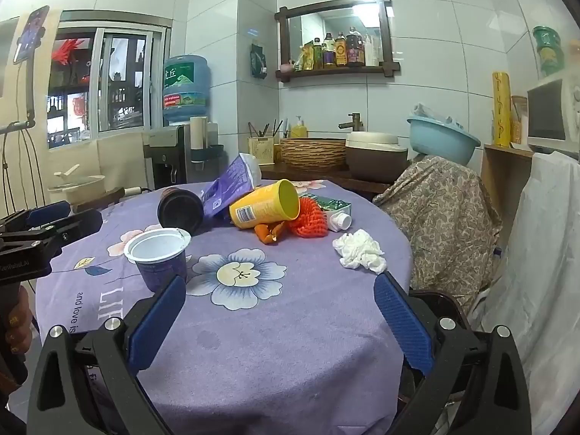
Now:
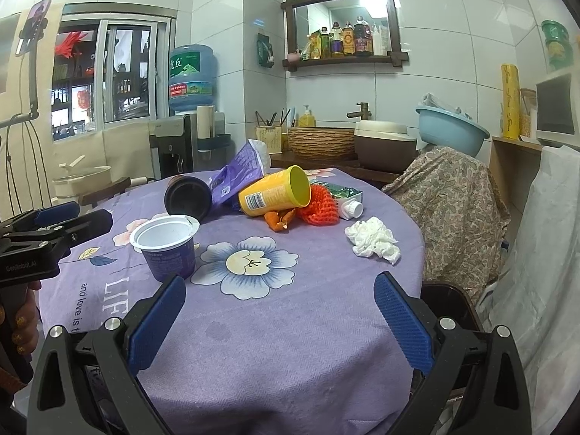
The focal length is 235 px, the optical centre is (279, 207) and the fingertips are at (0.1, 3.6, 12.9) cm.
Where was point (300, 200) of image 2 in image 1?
[289, 213]
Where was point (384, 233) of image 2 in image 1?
[370, 245]
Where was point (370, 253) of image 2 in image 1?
[357, 265]
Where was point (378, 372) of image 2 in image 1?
[364, 379]
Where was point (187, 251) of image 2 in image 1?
[179, 263]
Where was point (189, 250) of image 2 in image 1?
[180, 263]
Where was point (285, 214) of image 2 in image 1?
[275, 226]
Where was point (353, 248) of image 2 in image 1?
[340, 259]
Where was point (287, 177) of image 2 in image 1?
[276, 191]
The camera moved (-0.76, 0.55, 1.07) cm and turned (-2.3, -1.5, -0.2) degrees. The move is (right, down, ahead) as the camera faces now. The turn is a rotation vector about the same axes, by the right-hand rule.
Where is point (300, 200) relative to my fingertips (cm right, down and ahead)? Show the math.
In image 1: (289, 213)
Lens distortion: small
Without the rotation = (289, 213) rotated by (2.3, 1.5, 0.2) degrees = (295, 204)
Shift in x = 295 - 300 = -5 px, too small to triangulate
Estimated depth ≈ 38.7 cm
Right of the camera = (x - centre x) * depth / focal length = (300 - 279) * 38.7 / 235 = 3.5 cm
Down from the camera = (y - centre y) * depth / focal length = (200 - 207) * 38.7 / 235 = -1.2 cm
Offset = (right, down, depth) - fingertips = (3.5, -1.2, 38.7) - (0.1, 3.6, 12.9) = (3.4, -4.8, 25.8) cm
Between the fingers? no
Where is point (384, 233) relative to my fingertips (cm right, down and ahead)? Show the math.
In image 1: (370, 245)
Lens distortion: small
Without the rotation = (370, 245) rotated by (2.3, 1.5, 0.2) degrees = (376, 236)
Shift in x = 376 - 384 = -8 px, too small to triangulate
Estimated depth ≈ 30.2 cm
Right of the camera ≈ 14.5 cm
Down from the camera ≈ 3.5 cm
Offset = (right, down, depth) - fingertips = (14.5, 3.5, 30.2) - (0.1, 3.6, 12.9) = (14.4, -0.1, 17.3) cm
Between the fingers? no
